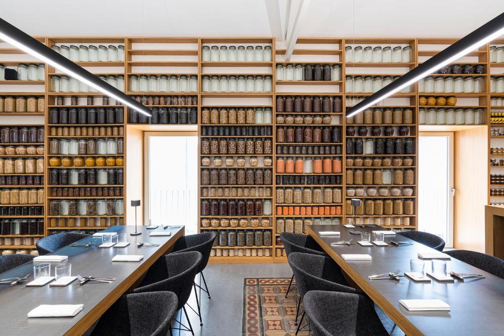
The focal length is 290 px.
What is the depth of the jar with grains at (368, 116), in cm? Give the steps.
Edges: (368, 109), (368, 124)
Real size ≈ 23.6 cm
Apparent size = 124 − 109 = 15 px
Distance from the camera = focal length × real size ÷ apparent size = 290 × 23.6 ÷ 15 = 456.3 cm
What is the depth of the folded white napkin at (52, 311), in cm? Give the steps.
Edges: (29, 311), (81, 310)
Real size ≈ 24.9 cm
Apparent size = √((81 − 29)² + (311 − 310)²) = 52 px
Distance from the camera = focal length × real size ÷ apparent size = 290 × 24.9 ÷ 52 = 138.9 cm
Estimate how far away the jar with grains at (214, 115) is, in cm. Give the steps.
Edges: (214, 108), (214, 124)
Real size ≈ 25.1 cm
Apparent size = 124 − 108 = 16 px
Distance from the camera = focal length × real size ÷ apparent size = 290 × 25.1 ÷ 16 = 454.9 cm
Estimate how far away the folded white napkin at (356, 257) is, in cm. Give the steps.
Edges: (341, 257), (371, 257)
Real size ≈ 23.8 cm
Apparent size = 371 − 341 = 30 px
Distance from the camera = focal length × real size ÷ apparent size = 290 × 23.8 ÷ 30 = 230.1 cm
